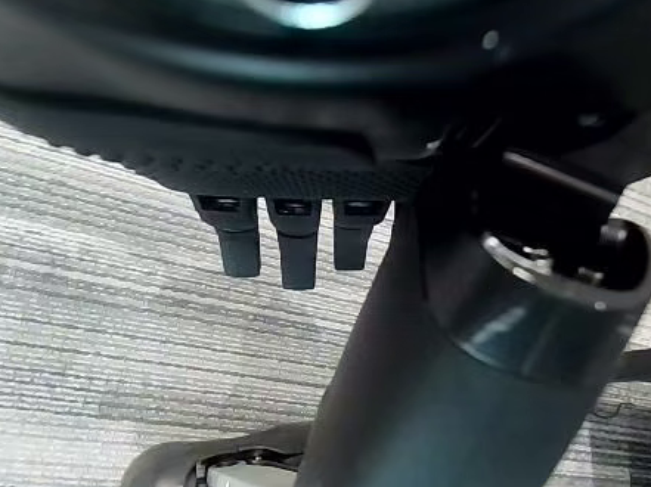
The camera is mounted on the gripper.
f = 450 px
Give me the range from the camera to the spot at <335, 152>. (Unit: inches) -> 2.7 in
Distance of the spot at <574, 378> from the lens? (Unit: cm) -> 6.2 cm
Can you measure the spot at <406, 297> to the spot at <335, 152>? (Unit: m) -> 0.026 m
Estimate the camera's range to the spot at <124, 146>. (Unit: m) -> 0.069 m
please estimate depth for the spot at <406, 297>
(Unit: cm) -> 7.3 cm
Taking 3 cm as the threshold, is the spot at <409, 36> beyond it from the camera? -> yes
